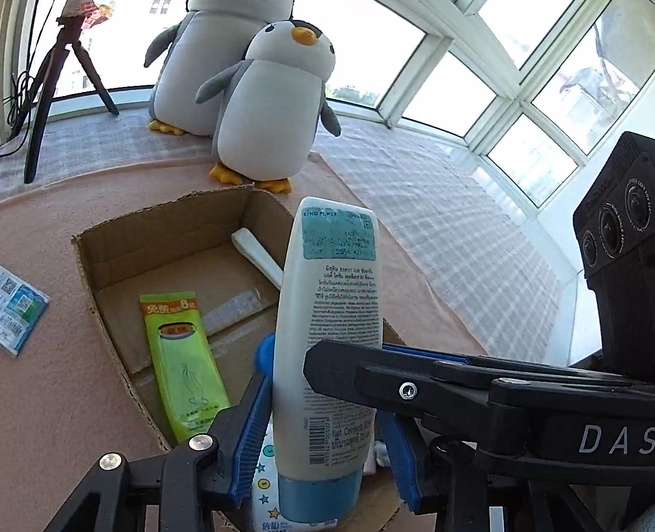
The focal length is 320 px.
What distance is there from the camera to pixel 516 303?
0.52m

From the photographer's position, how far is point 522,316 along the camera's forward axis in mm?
506

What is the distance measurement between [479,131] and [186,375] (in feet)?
4.97

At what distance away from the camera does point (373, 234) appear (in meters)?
0.12

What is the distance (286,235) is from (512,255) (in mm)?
636

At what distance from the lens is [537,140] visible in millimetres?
1138

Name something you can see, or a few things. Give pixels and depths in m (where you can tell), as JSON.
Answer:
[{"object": "white lotion tube", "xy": [328, 309], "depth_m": 0.111}, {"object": "green packet", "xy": [185, 360], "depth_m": 0.186}, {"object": "open cardboard box", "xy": [88, 278]}]

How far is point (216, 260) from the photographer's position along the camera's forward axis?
0.27 m

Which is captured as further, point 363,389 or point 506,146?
point 506,146

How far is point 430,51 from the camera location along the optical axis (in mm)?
669

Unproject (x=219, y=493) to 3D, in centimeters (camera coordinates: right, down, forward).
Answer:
(-2.5, 5.2, 5.5)

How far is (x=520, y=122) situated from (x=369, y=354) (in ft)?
5.18

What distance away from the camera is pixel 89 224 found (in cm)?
23.8

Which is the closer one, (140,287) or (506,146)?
(140,287)

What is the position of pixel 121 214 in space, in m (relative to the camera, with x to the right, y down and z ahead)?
(-0.203, -0.057, 0.262)

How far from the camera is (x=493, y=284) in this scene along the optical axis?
0.52 meters

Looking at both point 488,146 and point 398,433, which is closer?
point 398,433

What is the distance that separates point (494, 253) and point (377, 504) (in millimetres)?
589
